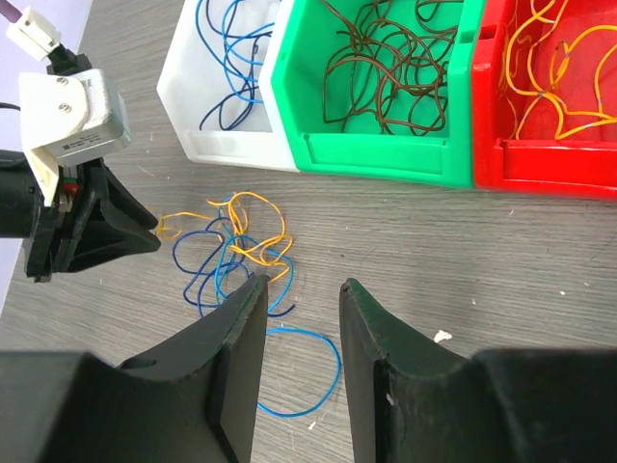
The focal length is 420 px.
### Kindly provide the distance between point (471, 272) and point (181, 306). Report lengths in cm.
25 centimeters

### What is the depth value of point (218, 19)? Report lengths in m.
0.35 meters

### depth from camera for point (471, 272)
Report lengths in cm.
24 centimeters

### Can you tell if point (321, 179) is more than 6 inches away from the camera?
Yes

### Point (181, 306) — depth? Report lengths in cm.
37 centimeters

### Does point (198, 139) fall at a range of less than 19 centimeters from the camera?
No

